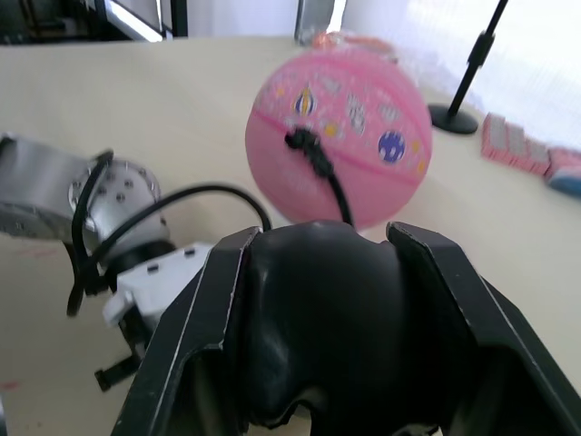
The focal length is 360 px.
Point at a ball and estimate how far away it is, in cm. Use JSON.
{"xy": [341, 137], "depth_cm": 26.3}
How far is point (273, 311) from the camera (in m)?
0.065
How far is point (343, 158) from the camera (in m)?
0.266
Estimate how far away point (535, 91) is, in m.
0.665
